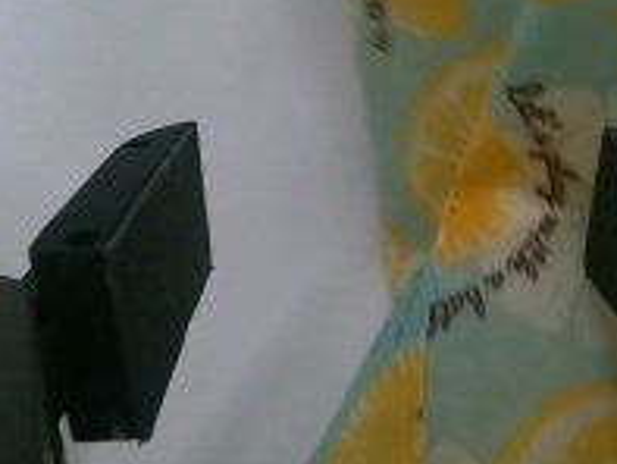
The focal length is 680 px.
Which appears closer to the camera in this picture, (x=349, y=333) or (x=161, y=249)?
(x=161, y=249)

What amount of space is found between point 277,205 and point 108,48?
0.069 meters

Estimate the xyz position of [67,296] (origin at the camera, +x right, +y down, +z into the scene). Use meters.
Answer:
(-0.026, 0.007, 0.078)

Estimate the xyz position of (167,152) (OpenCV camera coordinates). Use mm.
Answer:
(-20, -12, 98)

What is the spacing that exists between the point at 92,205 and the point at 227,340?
0.285 ft

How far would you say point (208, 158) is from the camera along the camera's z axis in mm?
183

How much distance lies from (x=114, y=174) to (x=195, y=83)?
0.104 metres

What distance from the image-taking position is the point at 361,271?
17.2 centimetres

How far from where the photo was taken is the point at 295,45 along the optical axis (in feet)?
0.639

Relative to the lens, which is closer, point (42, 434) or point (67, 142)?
point (42, 434)

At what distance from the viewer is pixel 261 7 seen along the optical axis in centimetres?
19.9

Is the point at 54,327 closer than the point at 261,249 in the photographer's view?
Yes

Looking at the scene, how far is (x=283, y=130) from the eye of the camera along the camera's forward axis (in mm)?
186

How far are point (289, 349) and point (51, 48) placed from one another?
0.110m

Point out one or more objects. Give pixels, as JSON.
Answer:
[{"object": "cloth", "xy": [505, 208]}]

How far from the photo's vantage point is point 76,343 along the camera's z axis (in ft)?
0.260

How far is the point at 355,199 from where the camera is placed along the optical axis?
0.586 ft

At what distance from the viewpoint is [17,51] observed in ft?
0.640
